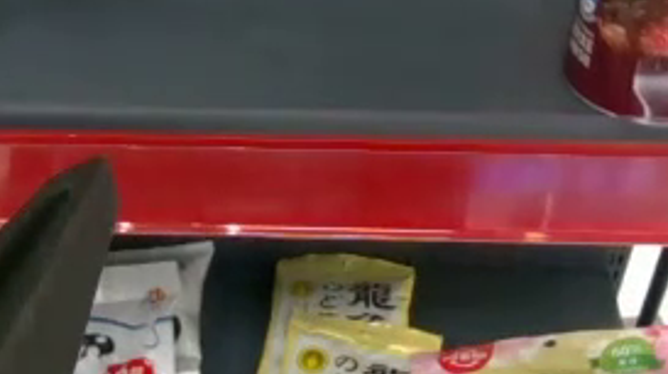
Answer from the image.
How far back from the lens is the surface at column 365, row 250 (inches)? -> 31.3
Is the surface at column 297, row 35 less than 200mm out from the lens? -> nope
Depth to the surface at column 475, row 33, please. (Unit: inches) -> 13.6
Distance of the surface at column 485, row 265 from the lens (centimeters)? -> 78.7
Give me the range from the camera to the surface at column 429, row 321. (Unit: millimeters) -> 747
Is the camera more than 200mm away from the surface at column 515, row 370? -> yep
